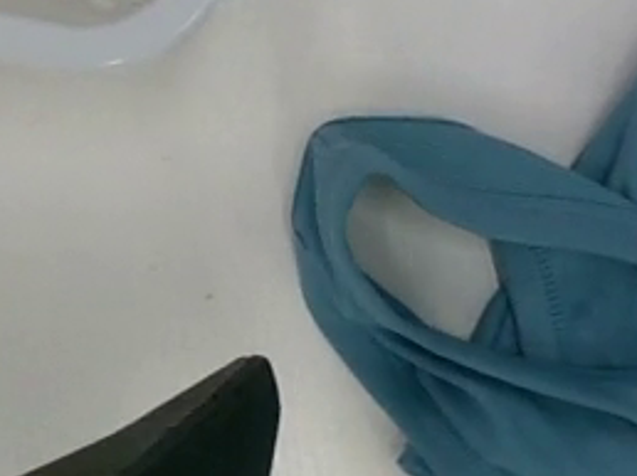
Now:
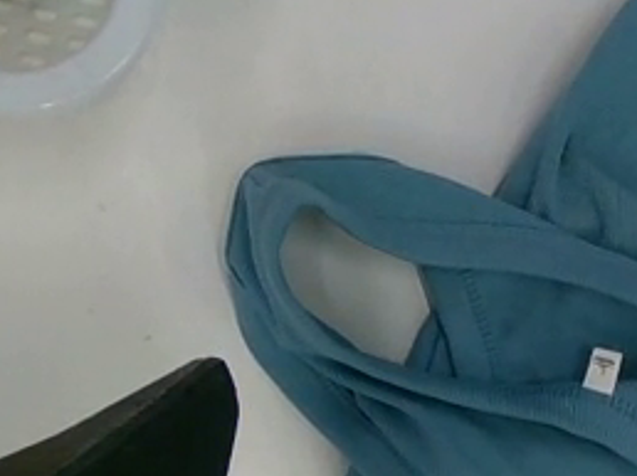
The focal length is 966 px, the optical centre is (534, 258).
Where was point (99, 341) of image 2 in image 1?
[161, 297]
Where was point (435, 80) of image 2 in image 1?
[518, 40]
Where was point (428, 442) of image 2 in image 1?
[490, 425]
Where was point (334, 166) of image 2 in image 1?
[407, 130]
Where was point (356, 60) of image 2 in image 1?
[436, 15]
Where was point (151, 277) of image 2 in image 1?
[215, 234]
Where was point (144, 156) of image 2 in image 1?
[212, 108]
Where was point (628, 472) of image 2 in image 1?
out of view
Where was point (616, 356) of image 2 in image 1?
out of view
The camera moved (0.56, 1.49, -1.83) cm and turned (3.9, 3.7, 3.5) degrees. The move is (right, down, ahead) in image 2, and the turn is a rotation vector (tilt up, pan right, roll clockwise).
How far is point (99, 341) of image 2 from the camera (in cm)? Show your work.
In image 1: (161, 297)
Lens distortion: small
Corrected for the turn = (161, 297) rotated by (-3.9, -3.7, -3.5) degrees = (90, 391)
Disparity in y = 391 - 341 = 50 px
Pixels from centre = 391 - 258 = 133 px
Depth = (focal length * move down - pixels from centre * move ahead) / disparity = (966 * 1.49 - 133 * (-1.83)) / 50 = (1439.34 - (-243.39)) / 50 = 1682.73 / 50 = 33.7 cm
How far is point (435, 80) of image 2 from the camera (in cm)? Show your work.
In image 1: (518, 40)
Lens distortion: small
Corrected for the turn = (518, 40) rotated by (-3.9, -3.7, -3.5) degrees = (445, 111)
Disparity in y = 111 - 80 = 31 px
Pixels from centre = 111 - 258 = -147 px
Depth = (focal length * move down - pixels from centre * move ahead) / disparity = (966 * 1.49 - (-147) * (-1.83)) / 31 = (1439.34 - 269.01) / 31 = 1170.33 / 31 = 37.8 cm
